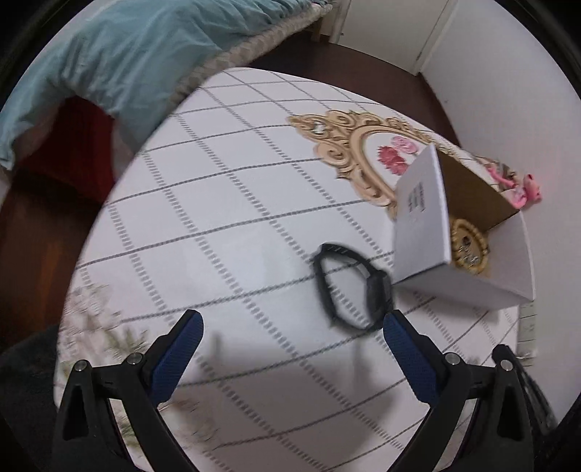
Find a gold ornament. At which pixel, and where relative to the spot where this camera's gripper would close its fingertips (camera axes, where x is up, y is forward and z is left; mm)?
(455,243), offset (39, 76, -189)

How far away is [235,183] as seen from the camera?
19.3cm

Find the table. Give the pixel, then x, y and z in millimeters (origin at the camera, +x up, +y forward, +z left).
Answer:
(218,218), at (24, 179, 61)

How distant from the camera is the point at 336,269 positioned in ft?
0.591

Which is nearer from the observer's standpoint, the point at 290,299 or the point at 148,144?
the point at 290,299

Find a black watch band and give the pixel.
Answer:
(350, 287)

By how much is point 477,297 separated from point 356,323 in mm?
130

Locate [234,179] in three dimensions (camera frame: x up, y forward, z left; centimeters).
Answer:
(6.3, 19.5, 5.3)

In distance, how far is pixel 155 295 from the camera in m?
0.148

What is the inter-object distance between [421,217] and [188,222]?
0.635 ft

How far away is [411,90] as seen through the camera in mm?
1306

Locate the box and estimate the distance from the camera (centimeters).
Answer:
(421, 225), 15.5 centimeters

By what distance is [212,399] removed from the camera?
0.423 feet

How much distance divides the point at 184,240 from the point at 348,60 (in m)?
1.974

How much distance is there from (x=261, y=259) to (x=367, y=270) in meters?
0.083

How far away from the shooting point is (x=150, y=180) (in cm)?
18.1

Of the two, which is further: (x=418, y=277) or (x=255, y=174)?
(x=255, y=174)

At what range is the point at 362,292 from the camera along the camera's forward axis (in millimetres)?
176

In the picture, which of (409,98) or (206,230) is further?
(409,98)

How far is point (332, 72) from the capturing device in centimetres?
113.7

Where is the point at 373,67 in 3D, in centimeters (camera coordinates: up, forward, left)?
(153.5, 134.5, -70.1)
